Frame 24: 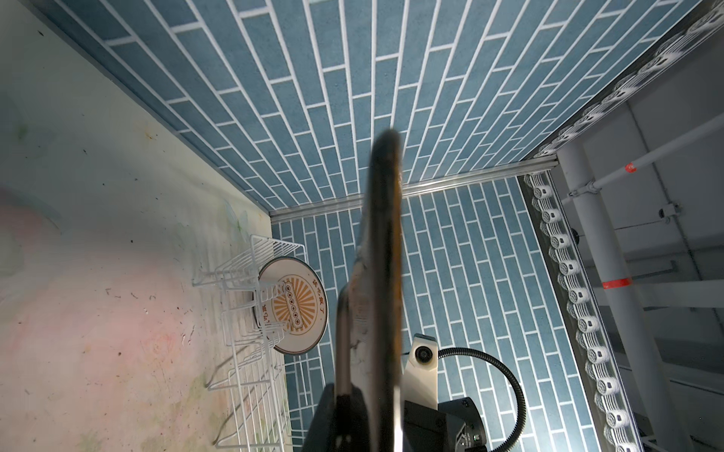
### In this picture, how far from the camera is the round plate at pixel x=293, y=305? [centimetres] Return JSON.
{"estimate_cm": 55.3}

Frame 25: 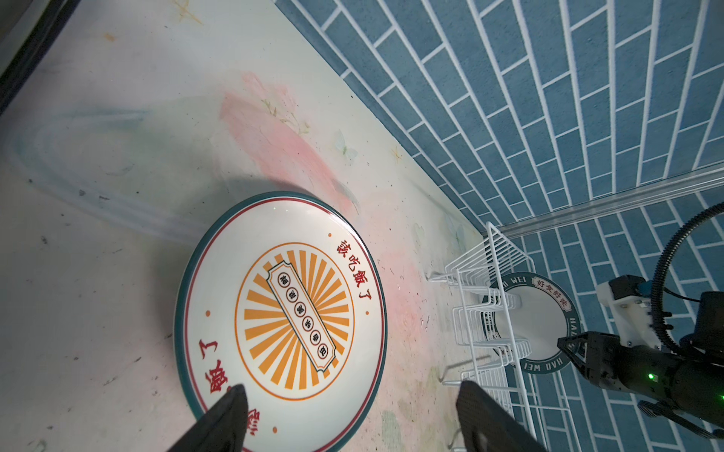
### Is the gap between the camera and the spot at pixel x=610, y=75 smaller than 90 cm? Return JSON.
{"estimate": true}

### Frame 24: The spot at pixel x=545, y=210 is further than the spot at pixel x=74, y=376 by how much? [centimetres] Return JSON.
{"estimate_cm": 58.8}

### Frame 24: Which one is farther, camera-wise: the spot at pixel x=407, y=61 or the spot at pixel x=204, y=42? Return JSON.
{"estimate": "spot at pixel x=407, y=61"}

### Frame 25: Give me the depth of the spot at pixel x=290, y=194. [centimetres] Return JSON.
{"estimate_cm": 22.3}

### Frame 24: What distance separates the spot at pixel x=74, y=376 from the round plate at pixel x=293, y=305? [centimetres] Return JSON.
{"estimate_cm": 35.0}

